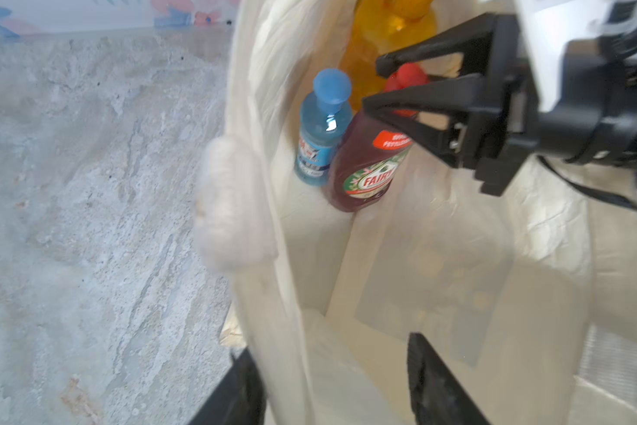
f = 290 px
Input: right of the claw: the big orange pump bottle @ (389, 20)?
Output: Yes
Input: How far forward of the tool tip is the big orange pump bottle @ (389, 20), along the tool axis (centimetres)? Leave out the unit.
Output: 19.8
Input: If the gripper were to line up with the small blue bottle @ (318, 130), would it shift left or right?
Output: left
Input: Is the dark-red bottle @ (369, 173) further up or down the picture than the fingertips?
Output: Up
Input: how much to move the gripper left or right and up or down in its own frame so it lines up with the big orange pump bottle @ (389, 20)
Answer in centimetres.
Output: right: 3.9, then up: 8.9
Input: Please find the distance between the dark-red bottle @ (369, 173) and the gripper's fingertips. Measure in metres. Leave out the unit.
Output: 0.184
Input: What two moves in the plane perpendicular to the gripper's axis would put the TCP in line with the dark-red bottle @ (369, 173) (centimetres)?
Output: right: 2.6, then down: 2.9
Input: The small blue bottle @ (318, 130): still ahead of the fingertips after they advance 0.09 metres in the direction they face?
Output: Yes
